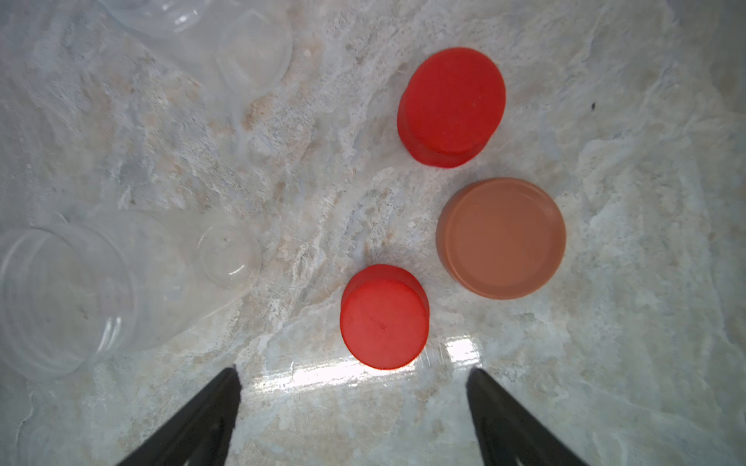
[INFO] TCP lateral offset to the brown lid near <500, 238>: 3.9 inches to the right
[INFO] the red lid near <384, 319> left/right of gripper: Right
[INFO] the red lid near <384, 319> distance from lens: 7.0 inches
